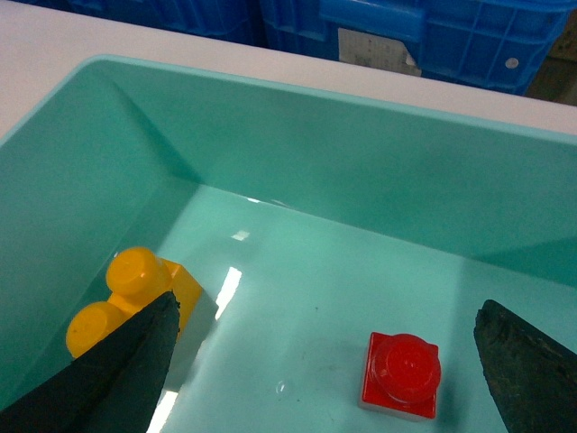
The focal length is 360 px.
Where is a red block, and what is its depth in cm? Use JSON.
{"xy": [403, 373], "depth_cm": 14.5}
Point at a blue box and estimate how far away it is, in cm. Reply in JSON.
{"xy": [297, 135], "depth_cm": 19.3}
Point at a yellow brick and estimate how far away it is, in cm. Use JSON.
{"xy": [136, 292], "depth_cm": 18.0}
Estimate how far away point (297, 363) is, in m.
0.20
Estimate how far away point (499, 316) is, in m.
0.09
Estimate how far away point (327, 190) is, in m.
0.22
